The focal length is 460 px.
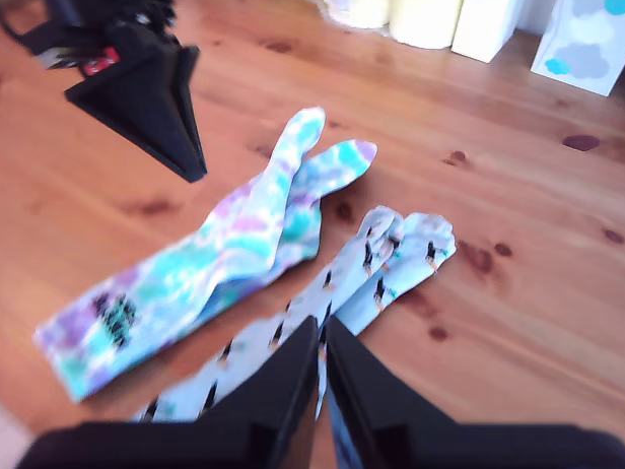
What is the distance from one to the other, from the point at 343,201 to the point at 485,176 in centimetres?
15.3

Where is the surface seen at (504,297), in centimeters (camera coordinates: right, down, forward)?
(16.0, 5.3, 38.4)

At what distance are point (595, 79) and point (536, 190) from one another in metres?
0.208

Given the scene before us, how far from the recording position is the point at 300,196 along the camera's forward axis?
42.4 centimetres

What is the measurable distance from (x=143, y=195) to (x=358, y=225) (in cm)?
22.1

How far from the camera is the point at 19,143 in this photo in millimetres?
527

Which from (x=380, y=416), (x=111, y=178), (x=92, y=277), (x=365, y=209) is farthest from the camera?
(x=111, y=178)

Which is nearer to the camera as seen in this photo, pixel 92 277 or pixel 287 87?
pixel 92 277

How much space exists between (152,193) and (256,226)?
143 millimetres

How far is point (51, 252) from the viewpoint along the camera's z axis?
1.395 ft

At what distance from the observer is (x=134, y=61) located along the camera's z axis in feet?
0.783

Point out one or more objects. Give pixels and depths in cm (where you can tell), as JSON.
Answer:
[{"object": "tie-dye socks", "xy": [207, 263]}, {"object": "bird-print socks", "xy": [378, 273], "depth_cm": 37.7}]

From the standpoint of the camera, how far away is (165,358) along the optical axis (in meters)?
0.356

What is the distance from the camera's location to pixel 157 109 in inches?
9.92

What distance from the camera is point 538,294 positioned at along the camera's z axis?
0.385 meters

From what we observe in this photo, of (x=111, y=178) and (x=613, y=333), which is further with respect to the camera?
(x=111, y=178)

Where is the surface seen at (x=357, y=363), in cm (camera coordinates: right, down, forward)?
(1.0, 2.8, 10.1)

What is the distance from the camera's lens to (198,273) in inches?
15.15
